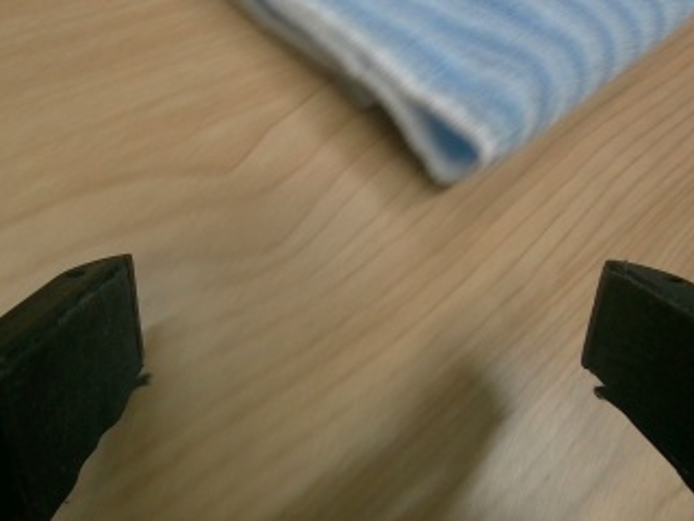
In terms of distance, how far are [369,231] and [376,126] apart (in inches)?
1.42

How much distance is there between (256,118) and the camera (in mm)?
134

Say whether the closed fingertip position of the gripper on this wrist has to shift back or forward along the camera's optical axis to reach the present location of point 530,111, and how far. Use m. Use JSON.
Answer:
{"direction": "forward", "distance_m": 0.025}

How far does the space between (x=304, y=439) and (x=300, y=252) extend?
0.045 meters

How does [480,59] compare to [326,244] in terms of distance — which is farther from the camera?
[480,59]

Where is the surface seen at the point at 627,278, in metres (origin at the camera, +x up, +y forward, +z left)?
(-0.003, 0.082, -0.047)

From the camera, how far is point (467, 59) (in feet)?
0.475

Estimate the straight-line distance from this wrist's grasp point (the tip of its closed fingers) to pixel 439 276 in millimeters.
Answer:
24

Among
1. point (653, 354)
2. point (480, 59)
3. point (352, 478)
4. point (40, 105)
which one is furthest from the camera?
point (480, 59)

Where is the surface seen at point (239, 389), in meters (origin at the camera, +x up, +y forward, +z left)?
(-0.028, 0.102, 0.024)

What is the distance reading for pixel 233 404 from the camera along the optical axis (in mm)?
101

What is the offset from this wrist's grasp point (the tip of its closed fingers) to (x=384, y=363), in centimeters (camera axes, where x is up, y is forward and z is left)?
(-1.7, -0.2, -0.6)

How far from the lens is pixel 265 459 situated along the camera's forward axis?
9.8 centimetres

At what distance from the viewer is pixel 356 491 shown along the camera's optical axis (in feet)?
0.324

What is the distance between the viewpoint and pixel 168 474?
93 millimetres

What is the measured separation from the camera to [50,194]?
11.2 centimetres

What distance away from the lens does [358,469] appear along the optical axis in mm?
101

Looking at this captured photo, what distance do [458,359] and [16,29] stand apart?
15.4 centimetres

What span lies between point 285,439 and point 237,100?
94mm

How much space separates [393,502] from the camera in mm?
100

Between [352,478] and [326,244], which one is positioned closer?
[352,478]

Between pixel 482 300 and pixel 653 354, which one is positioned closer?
pixel 653 354

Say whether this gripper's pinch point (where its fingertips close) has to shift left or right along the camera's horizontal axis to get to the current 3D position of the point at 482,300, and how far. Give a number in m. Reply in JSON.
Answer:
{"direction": "right", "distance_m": 0.032}

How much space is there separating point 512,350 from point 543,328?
0.011 meters

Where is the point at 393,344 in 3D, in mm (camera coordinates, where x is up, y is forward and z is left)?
(-20, 114, -11)

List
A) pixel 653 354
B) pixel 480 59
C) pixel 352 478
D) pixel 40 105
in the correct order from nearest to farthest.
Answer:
pixel 653 354
pixel 352 478
pixel 40 105
pixel 480 59

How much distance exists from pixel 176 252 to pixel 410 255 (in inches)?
2.35
